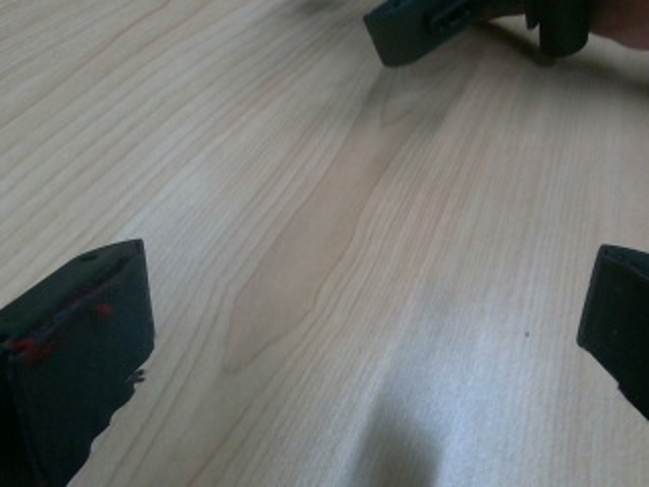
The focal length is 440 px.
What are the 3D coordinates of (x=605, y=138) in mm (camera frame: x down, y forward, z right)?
(-53, 223, 144)

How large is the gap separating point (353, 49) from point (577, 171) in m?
0.125

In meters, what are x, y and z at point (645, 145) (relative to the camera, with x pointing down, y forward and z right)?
(-0.051, 0.227, 0.167)

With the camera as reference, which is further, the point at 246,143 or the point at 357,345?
the point at 246,143

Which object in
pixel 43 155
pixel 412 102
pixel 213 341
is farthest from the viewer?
pixel 412 102

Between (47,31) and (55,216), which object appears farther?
(47,31)

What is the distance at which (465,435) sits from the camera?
4.86 inches

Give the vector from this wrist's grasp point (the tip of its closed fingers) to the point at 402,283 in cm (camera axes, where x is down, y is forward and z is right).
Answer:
(0.7, 3.7, 1.6)

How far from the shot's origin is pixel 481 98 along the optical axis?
22.4cm

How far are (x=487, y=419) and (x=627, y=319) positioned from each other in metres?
0.064

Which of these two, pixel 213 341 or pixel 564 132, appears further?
pixel 564 132

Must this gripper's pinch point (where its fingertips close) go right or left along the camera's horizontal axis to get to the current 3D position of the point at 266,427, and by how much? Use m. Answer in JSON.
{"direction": "left", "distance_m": 0.025}

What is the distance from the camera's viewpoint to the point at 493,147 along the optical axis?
202 mm

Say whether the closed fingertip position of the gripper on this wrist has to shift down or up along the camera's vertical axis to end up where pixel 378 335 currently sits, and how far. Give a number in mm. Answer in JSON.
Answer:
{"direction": "down", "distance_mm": 22}

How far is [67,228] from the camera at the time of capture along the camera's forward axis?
0.452 ft

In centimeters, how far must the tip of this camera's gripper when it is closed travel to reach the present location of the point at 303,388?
3.9

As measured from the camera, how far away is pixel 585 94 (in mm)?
245

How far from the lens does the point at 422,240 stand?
162mm

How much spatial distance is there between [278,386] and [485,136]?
0.151 metres

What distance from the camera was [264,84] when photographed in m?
0.198

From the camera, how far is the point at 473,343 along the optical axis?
0.463 feet

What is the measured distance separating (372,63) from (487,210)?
10.0 centimetres

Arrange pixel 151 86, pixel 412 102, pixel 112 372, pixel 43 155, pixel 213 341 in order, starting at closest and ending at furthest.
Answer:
pixel 112 372
pixel 213 341
pixel 43 155
pixel 151 86
pixel 412 102

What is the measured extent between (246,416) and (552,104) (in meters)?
0.219

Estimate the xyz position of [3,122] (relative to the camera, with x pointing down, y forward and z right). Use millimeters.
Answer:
(-44, 157, -117)

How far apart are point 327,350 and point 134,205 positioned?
0.080 m

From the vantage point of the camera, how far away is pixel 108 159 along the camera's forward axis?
0.157m
